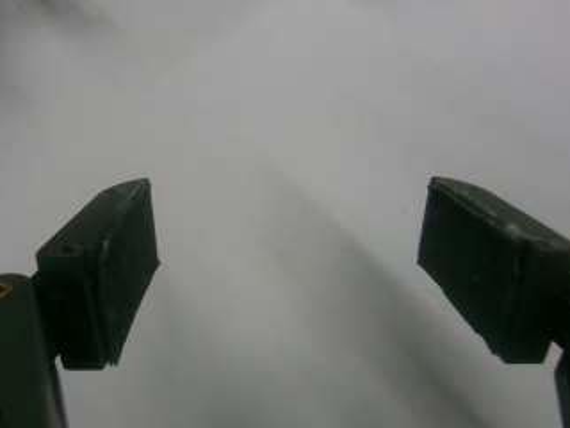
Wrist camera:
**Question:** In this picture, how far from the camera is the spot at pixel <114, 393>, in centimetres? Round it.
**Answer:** 13 centimetres

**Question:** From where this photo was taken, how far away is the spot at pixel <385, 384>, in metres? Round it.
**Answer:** 0.12 metres

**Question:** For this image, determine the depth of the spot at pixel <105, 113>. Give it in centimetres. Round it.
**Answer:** 20 centimetres

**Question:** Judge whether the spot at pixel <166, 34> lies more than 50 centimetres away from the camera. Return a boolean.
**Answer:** false

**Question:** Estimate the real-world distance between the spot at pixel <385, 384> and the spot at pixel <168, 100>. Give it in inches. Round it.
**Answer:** 6 inches

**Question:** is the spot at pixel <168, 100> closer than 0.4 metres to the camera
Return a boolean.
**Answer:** true

